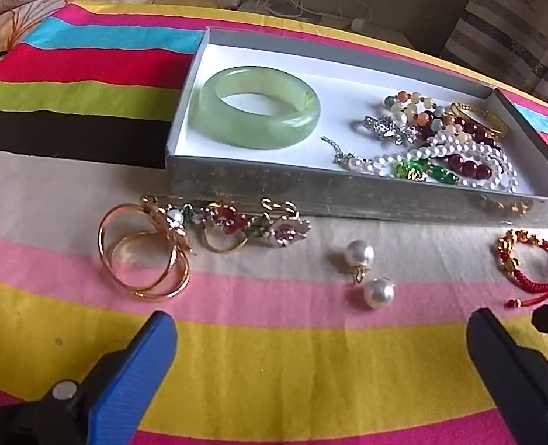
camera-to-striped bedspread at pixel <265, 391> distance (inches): 4.8
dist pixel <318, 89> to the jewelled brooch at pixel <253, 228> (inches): 6.4
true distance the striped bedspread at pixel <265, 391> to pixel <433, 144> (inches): 7.7
